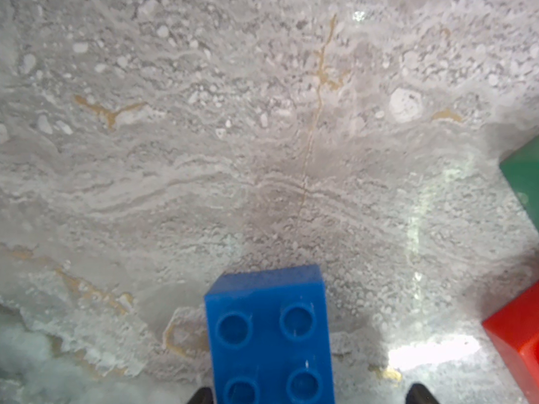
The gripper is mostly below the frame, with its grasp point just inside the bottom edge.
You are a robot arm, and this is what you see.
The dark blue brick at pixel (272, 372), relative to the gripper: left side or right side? Left
